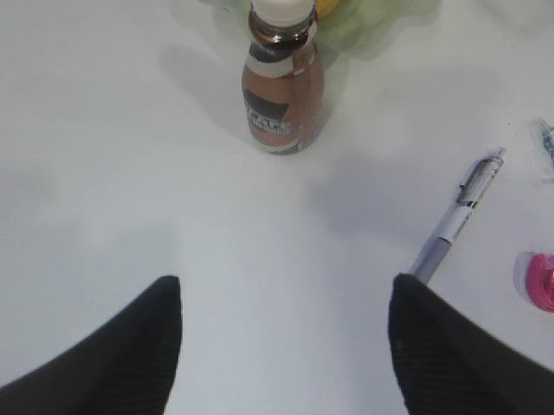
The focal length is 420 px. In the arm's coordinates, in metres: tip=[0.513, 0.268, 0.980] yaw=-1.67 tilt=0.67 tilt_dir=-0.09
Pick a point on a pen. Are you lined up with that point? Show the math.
Pen: at (456, 219)
Where the gripper would land if lowered vertically: (282, 318)
Error right in the picture ≈ 0.133 m
Error up in the picture ≈ 0.076 m
Picture right, in the arm's axes = (cos(yaw), sin(yaw)) = (cos(-1.67), sin(-1.67)) = (-0.099, -0.995)
Picture up, in the arm's axes = (-sin(yaw), cos(yaw)) = (0.995, -0.099)
Move = error right × picture right + error up × picture up = 0.133 × (-0.099, -0.995) + 0.076 × (0.995, -0.099) = (0.062, -0.140) m
New position = tip + move = (0.513, 0.268) + (0.062, -0.140) = (0.575, 0.128) m
Distance to move = √(0.062² + (-0.140)²) = 0.153 m
Lined up (within 0.02 m)? 0.153 ≥ 0.02, so no
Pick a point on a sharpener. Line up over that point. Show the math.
Sharpener: at (541, 280)
Where the gripper would land if lowered vertically: (282, 318)
Error right in the picture ≈ 0.185 m
Error up in the picture ≈ 0.028 m
Picture right, in the arm's axes = (cos(yaw), sin(yaw)) = (cos(-1.67), sin(-1.67)) = (-0.099, -0.995)
Picture up, in the arm's axes = (-sin(yaw), cos(yaw)) = (0.995, -0.099)
Move = error right × picture right + error up × picture up = 0.185 × (-0.099, -0.995) + 0.028 × (0.995, -0.099) = (0.010, -0.187) m
New position = tip + move = (0.513, 0.268) + (0.010, -0.187) = (0.523, 0.081) m
Distance to move = √(0.010² + (-0.187)²) = 0.187 m
Lined up to begin with (within 0.02 m)? 0.187 ≥ 0.02, so no
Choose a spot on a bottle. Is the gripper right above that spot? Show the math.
Bottle: at (281, 82)
Where the gripper would land if lowered vertically: (282, 318)
Error right in the picture ≈ -0.002 m
Error up in the picture ≈ 0.137 m
Picture right, in the arm's axes = (cos(yaw), sin(yaw)) = (cos(-1.67), sin(-1.67)) = (-0.099, -0.995)
Picture up, in the arm's axes = (-sin(yaw), cos(yaw)) = (0.995, -0.099)
Move = error right × picture right + error up × picture up = -0.002 × (-0.099, -0.995) + 0.137 × (0.995, -0.099) = (0.137, -0.012) m
New position = tip + move = (0.513, 0.268) + (0.137, -0.012) = (0.650, 0.256) m
Distance to move = √(0.137² + (-0.012)²) = 0.138 m
Lined up (within 0.02 m)? 0.138 ≥ 0.02, so no
